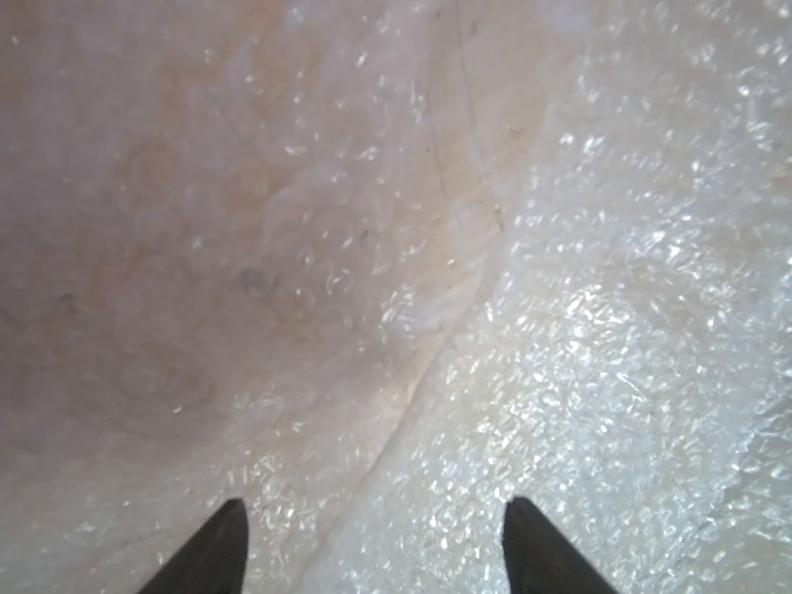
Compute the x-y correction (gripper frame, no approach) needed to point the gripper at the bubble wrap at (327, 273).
The move is 0.5 inches left and 1.9 inches up.
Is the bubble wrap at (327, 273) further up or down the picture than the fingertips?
In the picture, the bubble wrap at (327, 273) appears further up.
